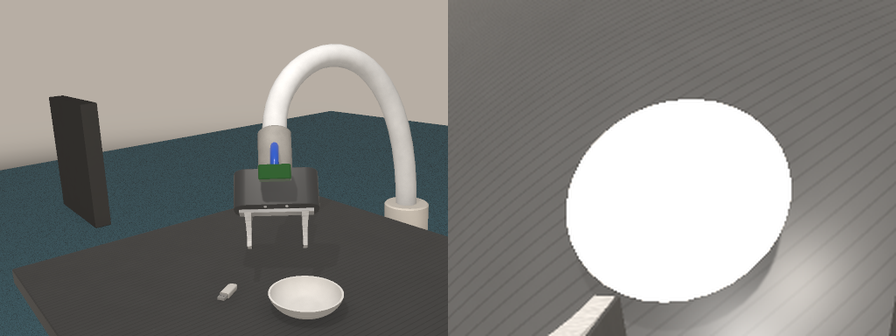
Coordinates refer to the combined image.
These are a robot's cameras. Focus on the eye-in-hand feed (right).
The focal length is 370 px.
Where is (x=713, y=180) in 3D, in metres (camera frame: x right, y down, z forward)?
(0.022, 0.007, 0.195)

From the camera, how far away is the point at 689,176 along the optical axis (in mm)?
200

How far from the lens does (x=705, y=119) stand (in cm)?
20.0

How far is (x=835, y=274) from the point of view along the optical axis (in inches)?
6.16

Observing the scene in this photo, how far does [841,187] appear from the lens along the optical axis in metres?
0.181

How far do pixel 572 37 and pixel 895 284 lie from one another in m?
0.314

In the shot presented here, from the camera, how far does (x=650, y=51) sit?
10.89 inches

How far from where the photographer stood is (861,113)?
206 mm

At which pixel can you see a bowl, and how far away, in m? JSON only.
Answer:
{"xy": [678, 200], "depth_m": 0.193}

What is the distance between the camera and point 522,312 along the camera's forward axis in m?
0.182

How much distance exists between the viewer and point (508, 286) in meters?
0.193

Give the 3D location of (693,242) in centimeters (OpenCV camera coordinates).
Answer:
(1.0, 3.7, 17.8)
